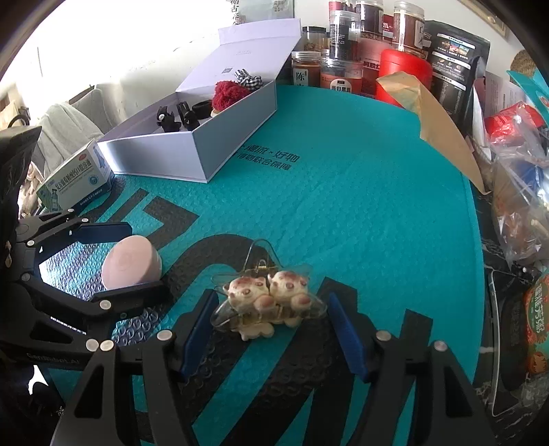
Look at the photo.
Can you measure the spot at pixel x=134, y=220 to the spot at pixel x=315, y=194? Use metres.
Estimated: 0.183 metres.
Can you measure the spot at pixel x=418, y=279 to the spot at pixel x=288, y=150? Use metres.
Estimated: 0.196 metres.
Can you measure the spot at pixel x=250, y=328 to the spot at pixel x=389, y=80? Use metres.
Estimated: 0.366 metres.
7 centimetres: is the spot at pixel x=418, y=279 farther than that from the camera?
Yes.
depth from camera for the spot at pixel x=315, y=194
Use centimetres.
The depth is 18.7 centimetres.
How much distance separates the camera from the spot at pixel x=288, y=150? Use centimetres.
About 23.7 centimetres.
